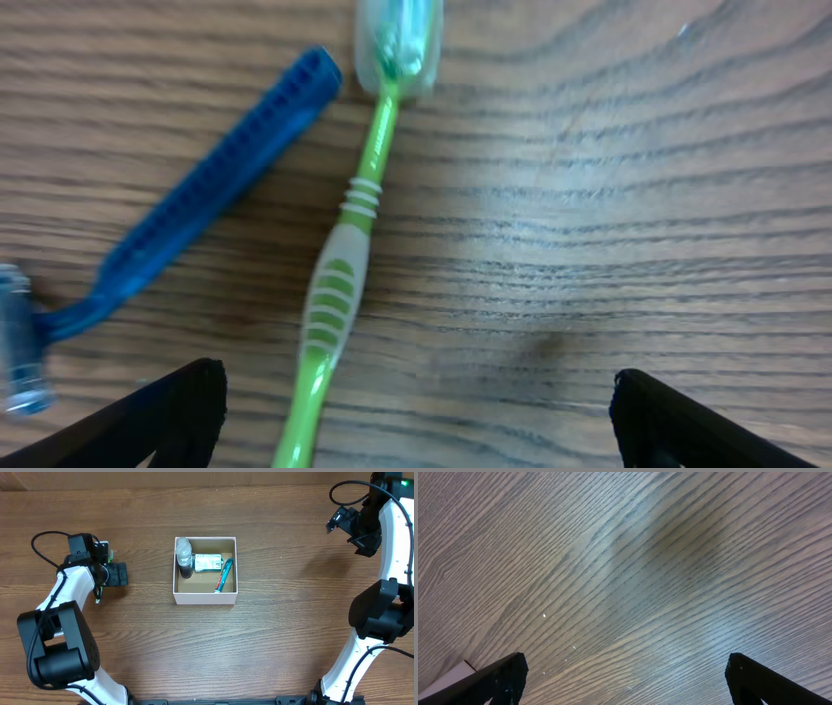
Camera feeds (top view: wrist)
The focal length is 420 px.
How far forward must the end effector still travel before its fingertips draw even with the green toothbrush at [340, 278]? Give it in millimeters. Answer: Close to 22 mm.
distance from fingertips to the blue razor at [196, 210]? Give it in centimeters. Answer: The gap is 7.4 cm.
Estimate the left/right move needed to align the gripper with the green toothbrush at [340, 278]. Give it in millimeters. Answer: 19 mm left or so.
